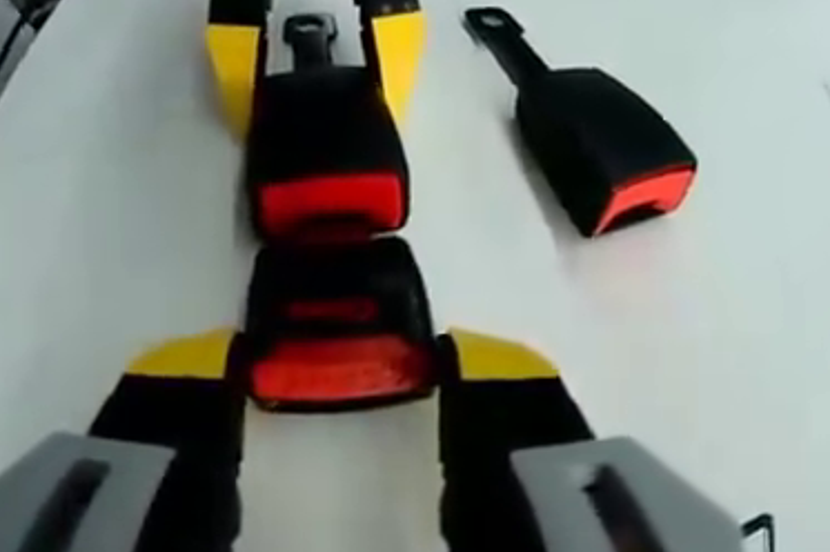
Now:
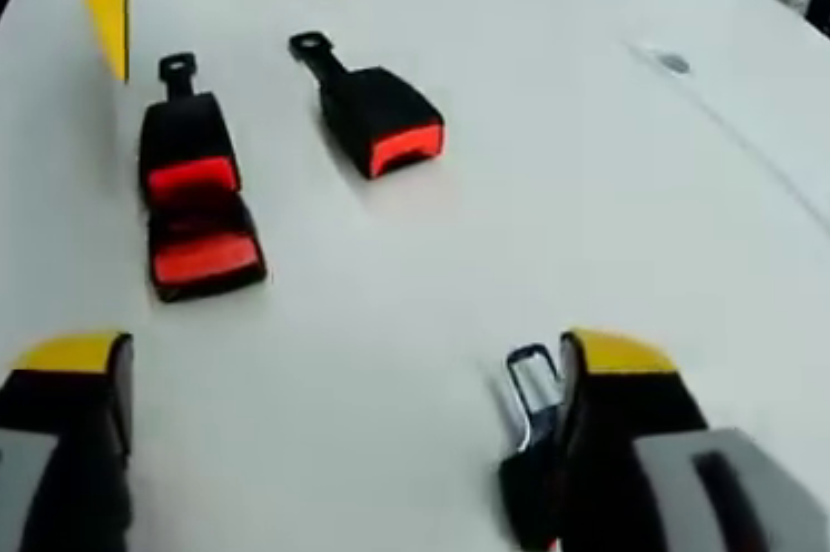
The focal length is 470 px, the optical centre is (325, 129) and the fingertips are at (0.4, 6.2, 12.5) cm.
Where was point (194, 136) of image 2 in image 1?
[339, 133]
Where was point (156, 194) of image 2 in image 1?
[272, 221]
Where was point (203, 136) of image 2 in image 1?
[353, 135]
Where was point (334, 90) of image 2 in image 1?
[539, 99]
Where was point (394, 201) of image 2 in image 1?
[617, 271]
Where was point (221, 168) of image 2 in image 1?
[382, 191]
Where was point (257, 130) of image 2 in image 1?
[420, 120]
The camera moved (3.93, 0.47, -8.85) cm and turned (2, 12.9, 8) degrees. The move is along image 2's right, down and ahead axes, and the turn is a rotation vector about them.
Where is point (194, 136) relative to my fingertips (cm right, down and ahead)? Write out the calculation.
Match in image 1: (339, 133)
Lens distortion: too large to triangulate
Depth ≈ 23.5 cm
Right of the camera ≈ -6.7 cm
Down from the camera ≈ 0.4 cm
From the fingertips = (right, down, depth) − fingertips = (-6.7, 0.4, 23.5) − (0.4, 6.2, 12.5) = (-7.1, -5.8, 11.0) cm
Between the fingers? no
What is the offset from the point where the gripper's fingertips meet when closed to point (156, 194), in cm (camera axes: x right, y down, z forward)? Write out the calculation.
Match in image 1: (272, 221)
Lens distortion: small
Without the rotation = (272, 221) rotated by (-2, -12.9, -8) degrees = (175, 258)
Parallax in y = 258 − 194 = 64 px
Pixels from centre = 258 − 129 = 129 px
Depth = (focal length × move down − pixels from centre × move ahead) ÷ parallax = (470 × 0.47 − 129 × (-8.85)) ÷ 64 = (220.9 − (-1141.65)) ÷ 64 = 1362.55 ÷ 64 = 21.3 cm
Right of the camera ≈ -8.0 cm
Down from the camera ≈ 3.1 cm
From the fingertips = (right, down, depth) − fingertips = (-8.0, 3.1, 21.3) − (0.4, 6.2, 12.5) = (-8.4, -3.1, 8.8) cm
Between the fingers? no
